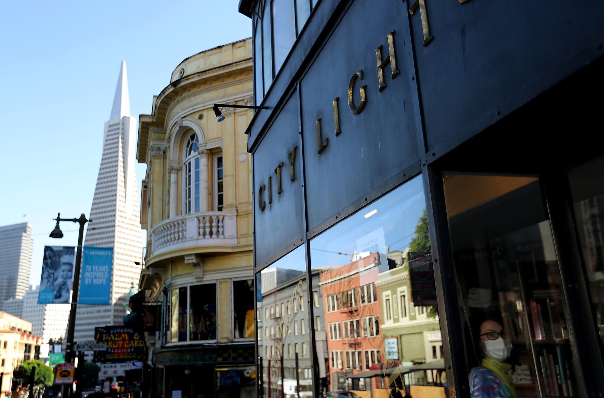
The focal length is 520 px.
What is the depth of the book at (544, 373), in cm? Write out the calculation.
Opposite edges: (541, 355), (548, 395)
Actual size ≈ 35.8 cm
Size in pixels = sqrt((548 - 541)^2 + (395 - 355)^2) = 41 px
Distance from the camera = focal length * actual size / size in pixels = 520 * 35.8 / 41 = 454.0 cm
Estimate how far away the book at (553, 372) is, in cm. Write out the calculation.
Opposite edges: (550, 353), (557, 396)
Actual size ≈ 37.9 cm
Size in pixels = sqrt((557 - 550)^2 + (396 - 353)^2) = 44 px
Distance from the camera = focal length * actual size / size in pixels = 520 * 37.9 / 44 = 447.9 cm
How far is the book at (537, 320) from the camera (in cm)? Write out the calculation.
Opposite edges: (534, 301), (540, 339)
Actual size ≈ 35.4 cm
Size in pixels = sqrt((540 - 534)^2 + (339 - 301)^2) = 38 px
Distance from the camera = focal length * actual size / size in pixels = 520 * 35.4 / 38 = 484.4 cm
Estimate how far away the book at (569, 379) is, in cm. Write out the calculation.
Opposite edges: (568, 361), (571, 396)
Actual size ≈ 29.9 cm
Size in pixels = sqrt((571 - 568)^2 + (396 - 361)^2) = 35 px
Distance from the camera = focal length * actual size / size in pixels = 520 * 29.9 / 35 = 444.2 cm
